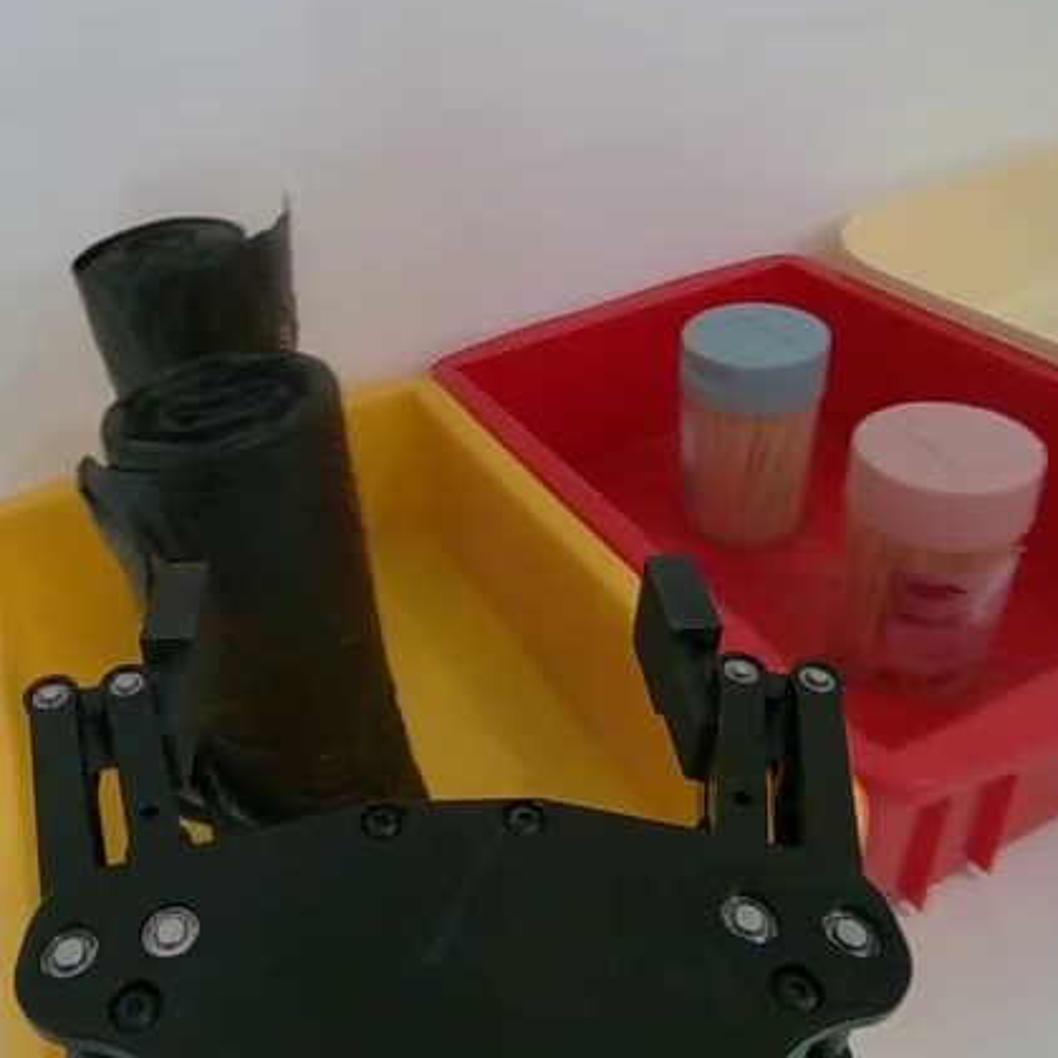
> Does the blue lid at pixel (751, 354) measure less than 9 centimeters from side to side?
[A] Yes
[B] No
[A]
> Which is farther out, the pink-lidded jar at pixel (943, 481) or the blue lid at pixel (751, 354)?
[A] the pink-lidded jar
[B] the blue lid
[B]
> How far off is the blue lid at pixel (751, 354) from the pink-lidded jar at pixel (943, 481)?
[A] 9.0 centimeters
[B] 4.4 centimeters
[A]
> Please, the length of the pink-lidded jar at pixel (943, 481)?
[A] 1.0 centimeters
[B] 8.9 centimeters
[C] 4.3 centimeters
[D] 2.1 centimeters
[B]
